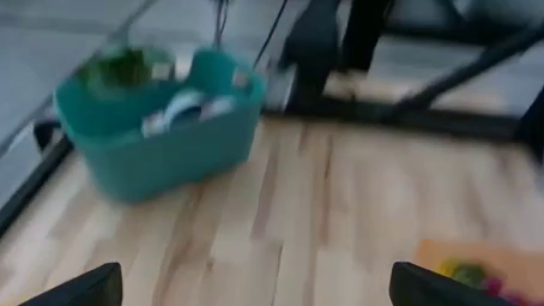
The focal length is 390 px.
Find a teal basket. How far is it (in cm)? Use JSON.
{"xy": [139, 165], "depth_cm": 49.2}
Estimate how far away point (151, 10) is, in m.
3.396
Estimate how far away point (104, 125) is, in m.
0.605
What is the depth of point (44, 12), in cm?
340.2
